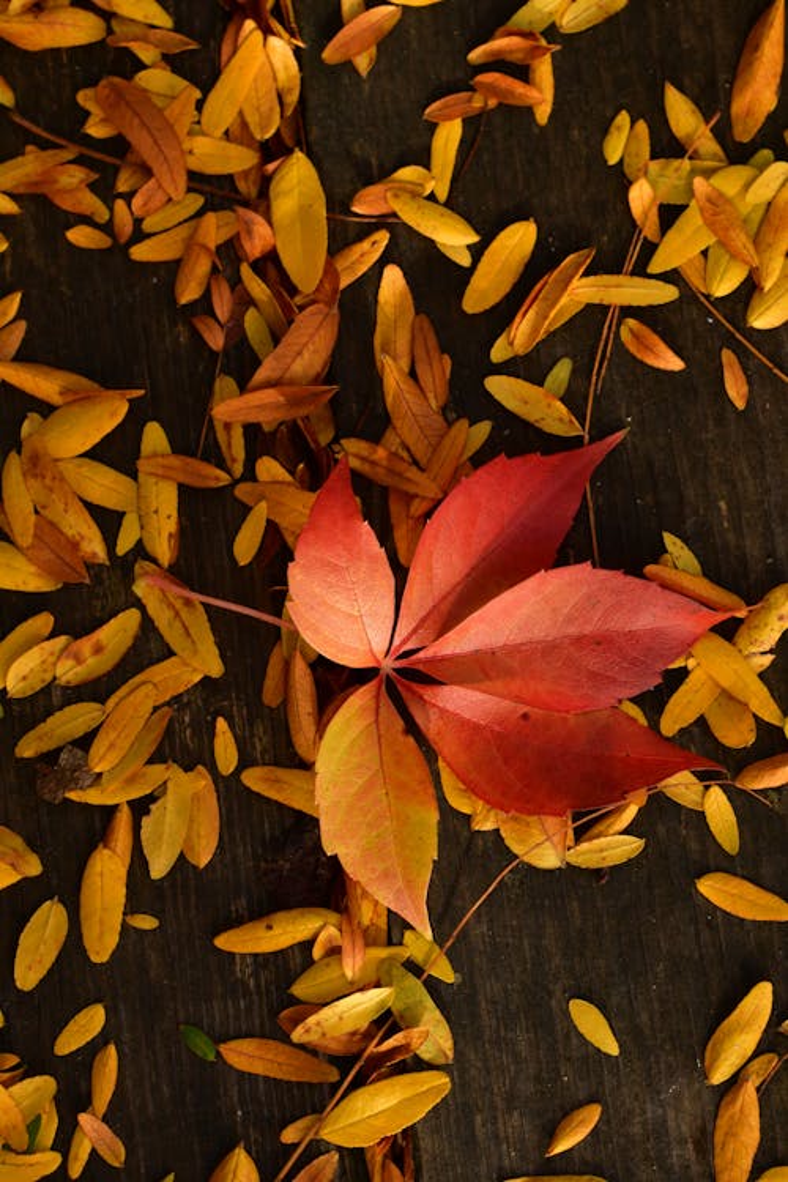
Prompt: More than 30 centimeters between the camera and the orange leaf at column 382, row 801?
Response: Yes

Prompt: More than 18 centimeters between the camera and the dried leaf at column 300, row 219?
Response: Yes

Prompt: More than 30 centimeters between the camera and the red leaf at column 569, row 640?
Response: Yes

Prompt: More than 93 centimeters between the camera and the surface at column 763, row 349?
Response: No

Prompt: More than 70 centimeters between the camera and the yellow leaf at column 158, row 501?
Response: No

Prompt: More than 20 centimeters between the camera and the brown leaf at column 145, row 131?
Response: Yes

